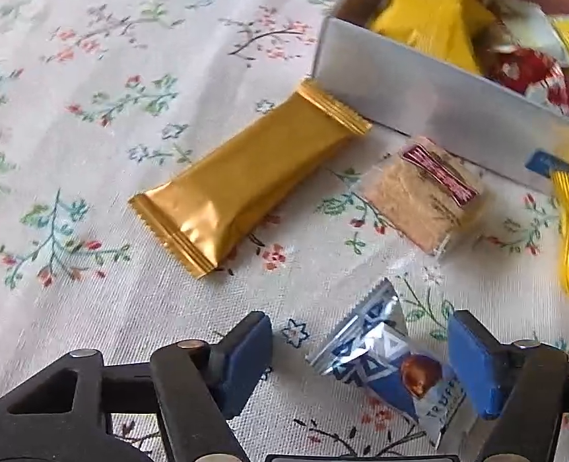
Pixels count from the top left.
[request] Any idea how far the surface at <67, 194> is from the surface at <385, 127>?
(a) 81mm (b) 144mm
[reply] b
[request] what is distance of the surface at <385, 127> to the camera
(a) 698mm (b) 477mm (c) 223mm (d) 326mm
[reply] c
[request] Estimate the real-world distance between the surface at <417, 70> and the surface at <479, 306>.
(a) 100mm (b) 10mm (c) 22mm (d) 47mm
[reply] a
